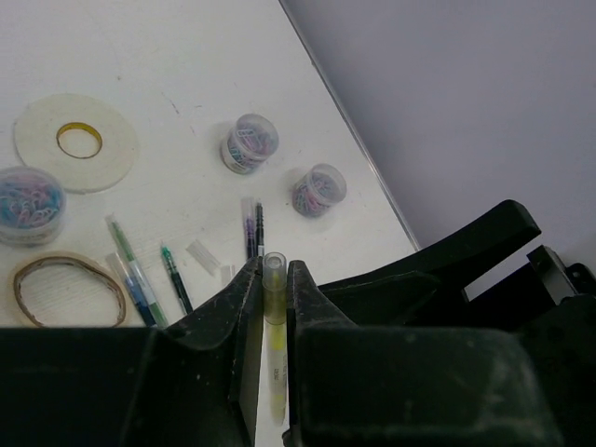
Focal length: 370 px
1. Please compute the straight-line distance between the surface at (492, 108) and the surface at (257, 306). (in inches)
About 20.7 inches.
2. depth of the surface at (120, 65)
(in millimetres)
It's 436 millimetres away.
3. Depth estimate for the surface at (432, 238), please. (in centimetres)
65.1 centimetres from the camera.
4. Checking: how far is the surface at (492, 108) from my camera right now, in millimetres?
Maybe 507 millimetres.
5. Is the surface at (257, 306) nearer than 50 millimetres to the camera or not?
nope
